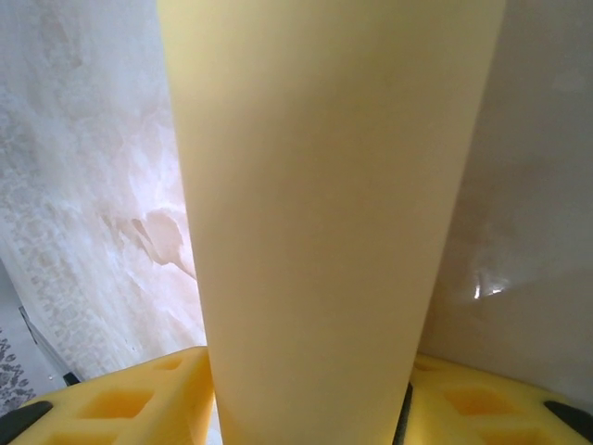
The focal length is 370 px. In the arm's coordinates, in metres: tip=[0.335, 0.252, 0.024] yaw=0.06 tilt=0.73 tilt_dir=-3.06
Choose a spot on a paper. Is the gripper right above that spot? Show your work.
Paper: pixel (324, 185)
Spot straight below the gripper: (299, 364)
Gap right in the image ≈ 0.013 m
Gap up in the image ≈ 0.054 m
Image right, in the arm's axes = (cos(yaw), sin(yaw)) = (cos(0.06), sin(0.06)) = (0.998, 0.060)
Image up, in the arm's axes = (-sin(yaw), cos(yaw)) = (-0.060, 0.998)
Move = gap right × image right + gap up × image up = 0.013 × (0.998, 0.060) + 0.054 × (-0.060, 0.998) = (0.010, 0.055) m
Goal = tip + move = (0.335, 0.252) + (0.010, 0.055) = (0.345, 0.307) m
Distance to move = √(0.010² + 0.055²) = 0.056 m
Lined up (within 0.02 m)? 0.056 ≥ 0.02, so no
